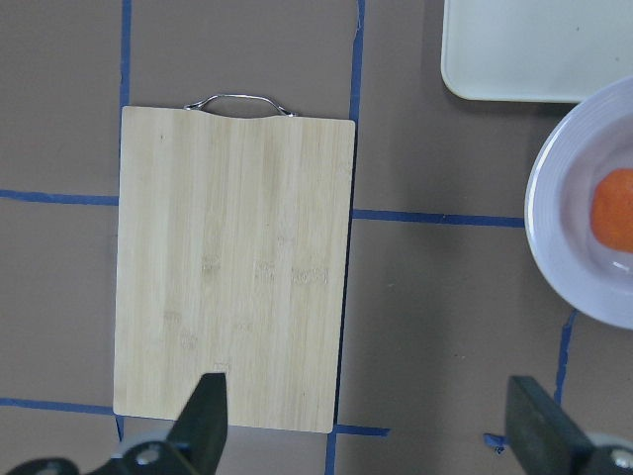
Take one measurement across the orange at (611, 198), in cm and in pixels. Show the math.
Actual span ≈ 7.0 cm
Opposite edges: (611, 172), (611, 247)
Apparent span = 247 − 172 = 75 px
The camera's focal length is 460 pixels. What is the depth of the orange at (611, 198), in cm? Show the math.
Depth = focal length × actual span / apparent span = 460 × 7.0 / 75 = 42.9 cm
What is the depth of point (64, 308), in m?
0.505
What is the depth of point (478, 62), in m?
0.458
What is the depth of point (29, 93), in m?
0.483
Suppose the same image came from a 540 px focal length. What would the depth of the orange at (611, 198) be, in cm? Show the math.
Depth = focal length × actual span / apparent span = 540 × 7.0 / 75 = 50.4 cm
